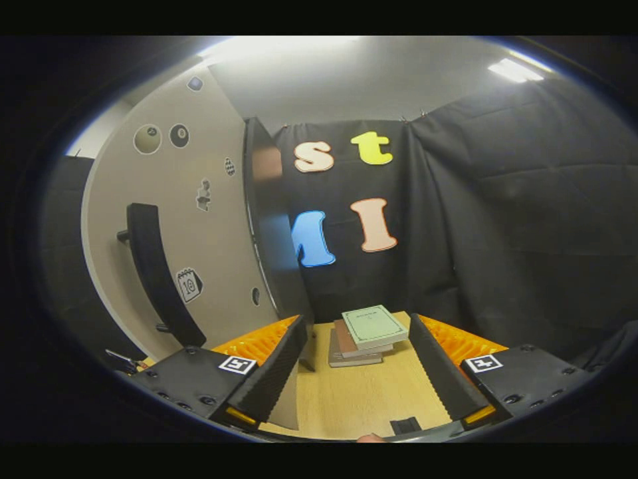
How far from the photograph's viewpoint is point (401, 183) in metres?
1.008

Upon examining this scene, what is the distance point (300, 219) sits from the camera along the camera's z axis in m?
0.976

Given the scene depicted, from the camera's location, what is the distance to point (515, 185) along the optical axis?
0.515 meters

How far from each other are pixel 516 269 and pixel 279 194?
0.875 m

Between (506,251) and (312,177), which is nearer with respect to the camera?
(506,251)

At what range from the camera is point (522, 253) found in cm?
52.1

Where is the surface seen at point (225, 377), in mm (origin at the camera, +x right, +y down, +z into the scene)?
(-42, 63, 67)

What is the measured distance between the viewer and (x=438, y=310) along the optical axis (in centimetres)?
93.6

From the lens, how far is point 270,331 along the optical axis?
0.419ft

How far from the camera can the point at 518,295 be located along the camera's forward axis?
0.529 m

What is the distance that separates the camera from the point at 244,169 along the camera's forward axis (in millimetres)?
420

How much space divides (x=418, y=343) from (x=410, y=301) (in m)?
1.030

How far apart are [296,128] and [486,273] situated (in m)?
1.192

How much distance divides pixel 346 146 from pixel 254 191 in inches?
30.75

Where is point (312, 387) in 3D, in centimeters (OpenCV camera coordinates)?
(-3.5, 42.5, 44.0)

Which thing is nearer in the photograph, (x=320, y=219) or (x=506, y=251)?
(x=506, y=251)

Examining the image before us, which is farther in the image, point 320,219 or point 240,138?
point 320,219
